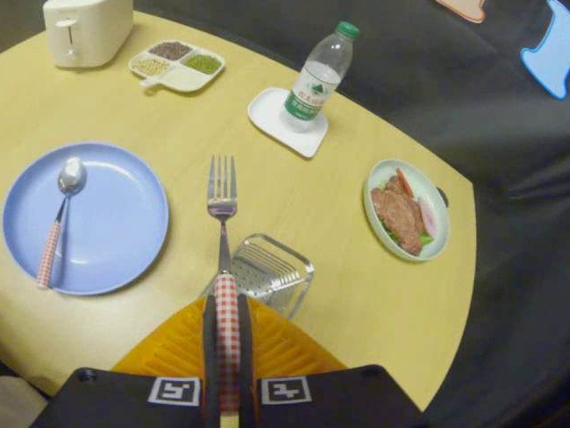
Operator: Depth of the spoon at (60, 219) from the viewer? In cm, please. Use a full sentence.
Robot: The distance between the lens and the spoon at (60, 219) is 26.5 cm.
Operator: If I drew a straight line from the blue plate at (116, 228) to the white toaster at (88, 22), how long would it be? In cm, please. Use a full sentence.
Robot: A straight line from the blue plate at (116, 228) to the white toaster at (88, 22) would be 38.9 cm long.
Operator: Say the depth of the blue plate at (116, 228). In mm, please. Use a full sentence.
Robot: Seen from the camera, the blue plate at (116, 228) lies at a depth of 304 mm.
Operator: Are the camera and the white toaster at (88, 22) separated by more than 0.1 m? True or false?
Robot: true
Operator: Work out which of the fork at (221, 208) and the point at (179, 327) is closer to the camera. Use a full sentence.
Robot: Comparing the fork at (221, 208) and the point at (179, 327), the smaller distance from the camera belongs to the point at (179, 327).
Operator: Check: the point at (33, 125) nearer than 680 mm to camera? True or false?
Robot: true
